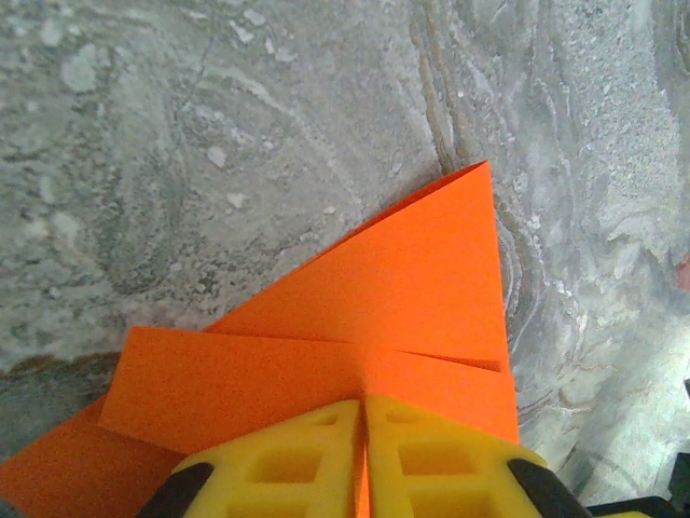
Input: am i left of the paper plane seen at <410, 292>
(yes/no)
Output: yes
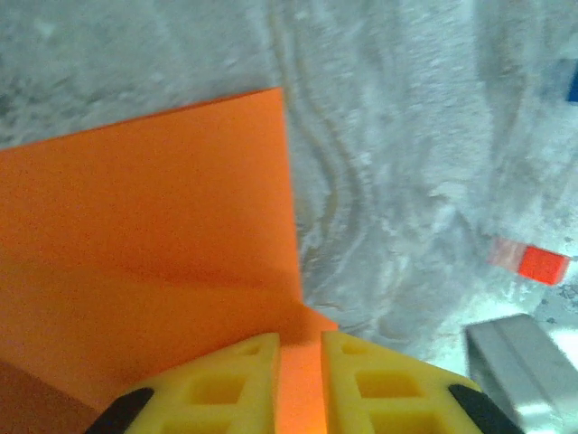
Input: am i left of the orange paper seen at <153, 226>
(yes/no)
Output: no
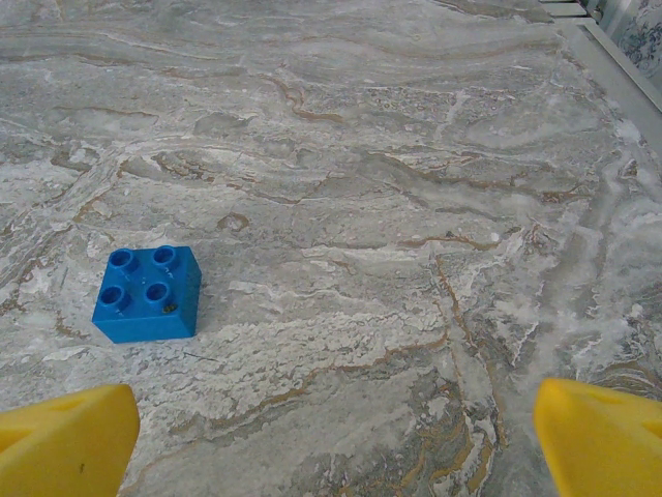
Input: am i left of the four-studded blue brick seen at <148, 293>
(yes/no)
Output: no
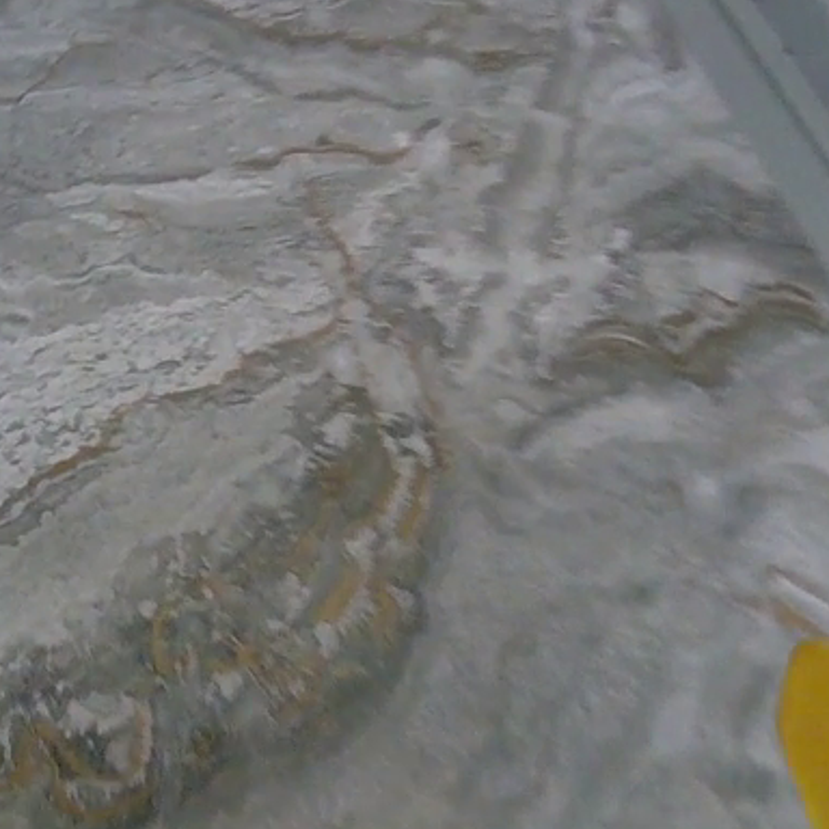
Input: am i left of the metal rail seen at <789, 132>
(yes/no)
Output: yes
